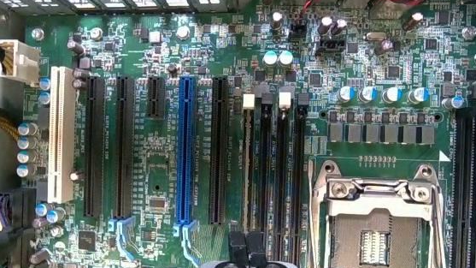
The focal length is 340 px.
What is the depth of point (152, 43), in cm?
21.6
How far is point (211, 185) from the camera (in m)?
0.207
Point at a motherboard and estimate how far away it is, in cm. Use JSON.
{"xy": [186, 129], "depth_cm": 20.8}
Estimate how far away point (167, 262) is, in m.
0.216
